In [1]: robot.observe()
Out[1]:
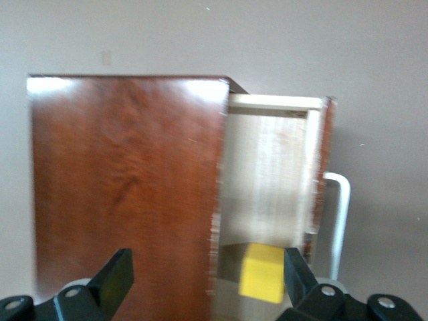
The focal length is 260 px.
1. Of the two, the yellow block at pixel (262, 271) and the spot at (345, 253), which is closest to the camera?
The yellow block at pixel (262, 271)
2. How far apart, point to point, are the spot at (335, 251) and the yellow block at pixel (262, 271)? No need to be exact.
205 mm
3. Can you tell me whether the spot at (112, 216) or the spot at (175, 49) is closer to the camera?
The spot at (112, 216)
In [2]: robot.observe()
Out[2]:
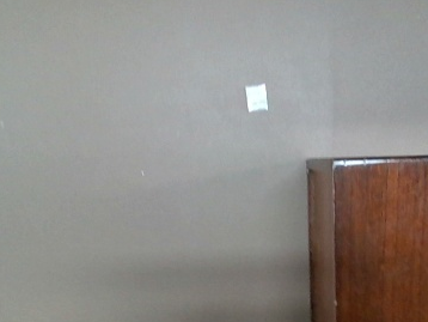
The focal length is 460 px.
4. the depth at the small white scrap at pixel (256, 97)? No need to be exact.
569 mm
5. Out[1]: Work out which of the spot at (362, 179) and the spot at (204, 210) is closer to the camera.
The spot at (204, 210)
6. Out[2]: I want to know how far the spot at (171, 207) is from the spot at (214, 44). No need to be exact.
205 mm
